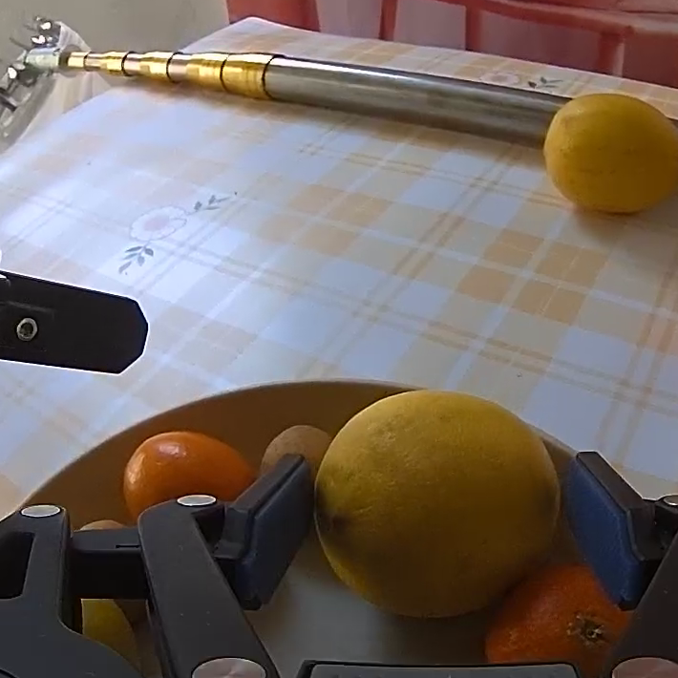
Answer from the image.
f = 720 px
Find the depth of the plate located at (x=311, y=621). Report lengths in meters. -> Depth: 0.174 m.
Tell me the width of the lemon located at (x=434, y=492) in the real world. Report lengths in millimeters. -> Somewhere near 46 mm.
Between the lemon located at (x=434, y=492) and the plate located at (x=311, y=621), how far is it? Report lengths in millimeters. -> About 78 mm, straight-line.
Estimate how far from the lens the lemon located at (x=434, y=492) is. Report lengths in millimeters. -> 124 mm from the camera.
